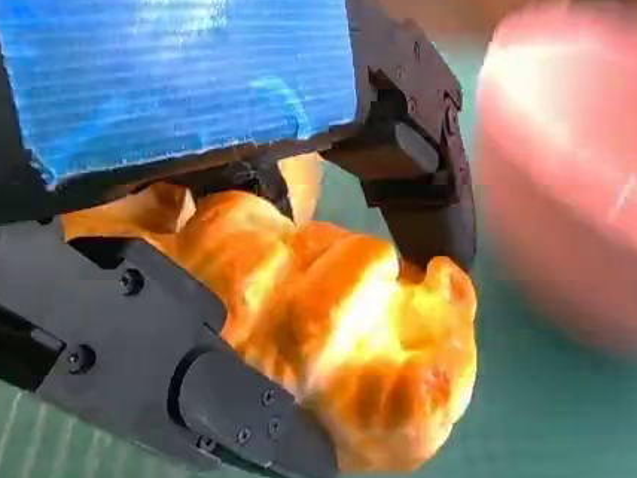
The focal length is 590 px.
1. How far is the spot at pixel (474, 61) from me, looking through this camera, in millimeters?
499 mm.
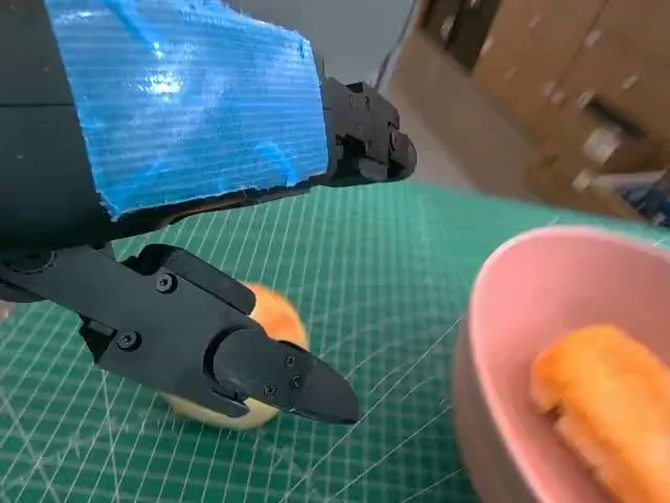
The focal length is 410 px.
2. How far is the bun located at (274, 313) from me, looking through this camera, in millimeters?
204 mm.
